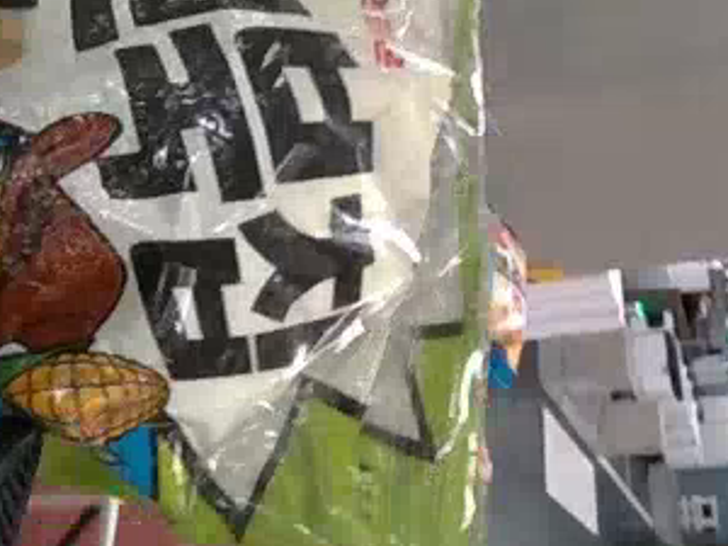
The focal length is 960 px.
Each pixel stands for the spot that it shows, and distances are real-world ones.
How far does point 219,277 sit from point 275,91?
0.03m

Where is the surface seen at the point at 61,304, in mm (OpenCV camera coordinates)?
(-46, 5, 149)

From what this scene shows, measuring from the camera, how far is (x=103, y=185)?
151mm

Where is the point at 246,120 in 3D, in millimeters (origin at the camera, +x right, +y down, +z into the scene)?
(-19, -25, 155)

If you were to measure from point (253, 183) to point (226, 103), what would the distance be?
0.01 metres

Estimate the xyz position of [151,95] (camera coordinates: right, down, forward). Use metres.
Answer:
(-0.034, -0.029, 0.156)

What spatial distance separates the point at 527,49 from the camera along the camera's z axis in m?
1.49

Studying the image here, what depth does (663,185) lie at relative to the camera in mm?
1708

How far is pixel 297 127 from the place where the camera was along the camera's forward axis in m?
0.16

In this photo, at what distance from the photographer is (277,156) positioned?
0.15 metres

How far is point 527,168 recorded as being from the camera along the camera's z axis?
1678 millimetres

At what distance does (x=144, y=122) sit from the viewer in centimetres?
15.4

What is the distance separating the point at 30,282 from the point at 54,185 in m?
0.01

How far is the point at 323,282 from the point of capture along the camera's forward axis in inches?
6.13

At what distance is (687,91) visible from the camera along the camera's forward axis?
144.6cm
